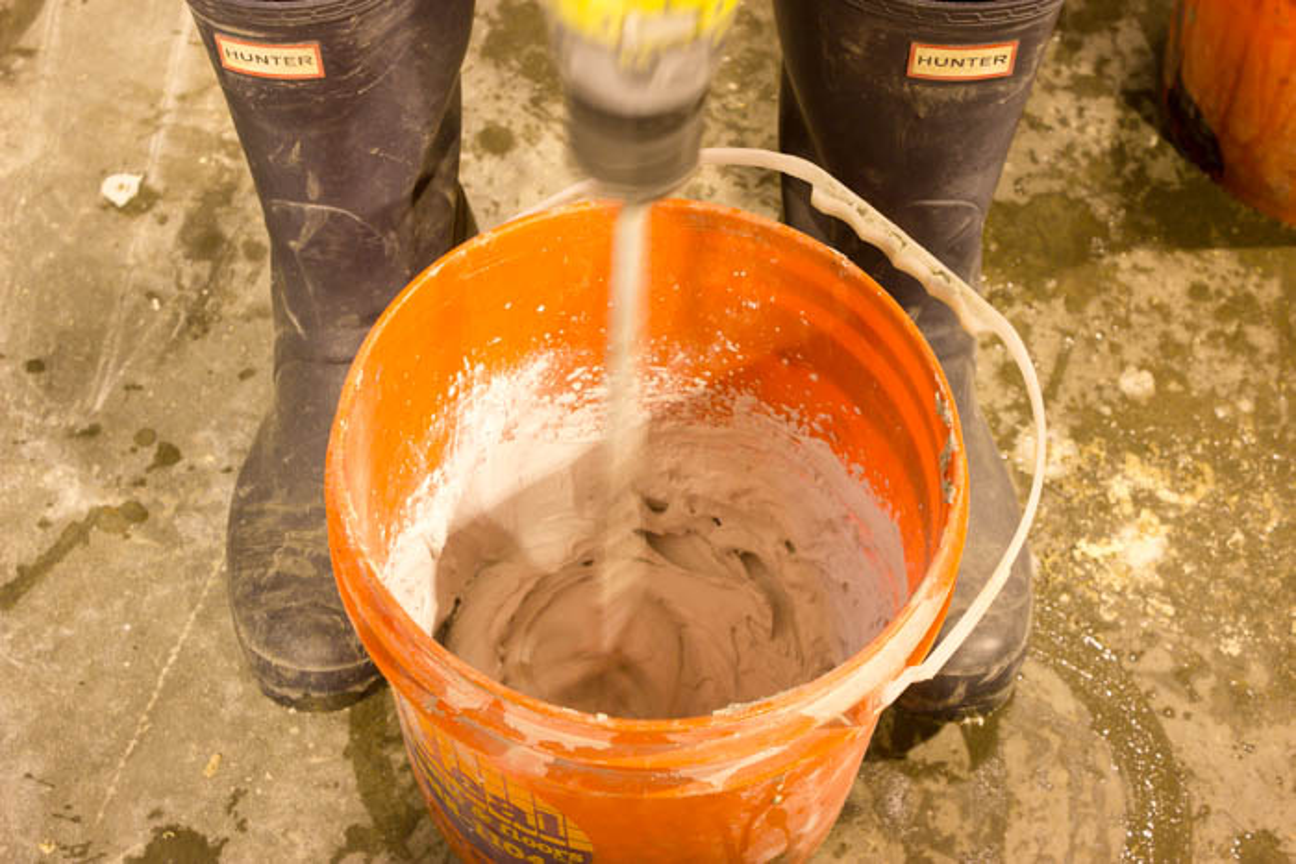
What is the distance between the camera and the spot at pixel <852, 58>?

99.3 cm.

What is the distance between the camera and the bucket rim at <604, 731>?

80.0 cm.

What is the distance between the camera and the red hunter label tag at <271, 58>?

96.4 cm.

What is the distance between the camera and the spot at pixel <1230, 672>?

113.9 cm.

